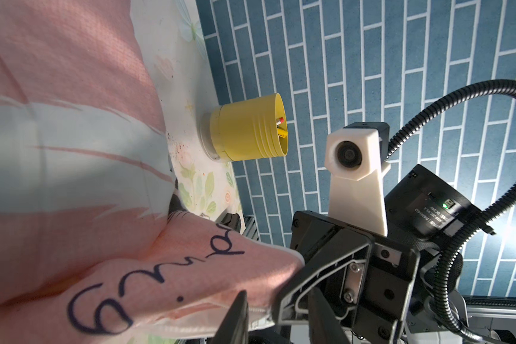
Operator: Am I to the right of the yellow cup, meaning I should slide left? Return a boolean.
Robot: true
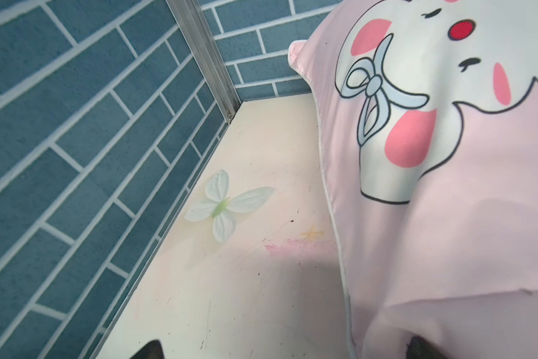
Operator: Am I to the right of the pale butterfly, meaning I should slide left? Return a boolean.
Robot: true
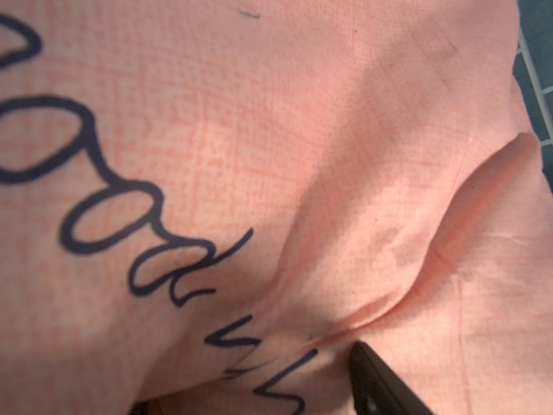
Operator: Am I to the right of the pink fabric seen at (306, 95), meaning I should slide left? Return a boolean.
Robot: false
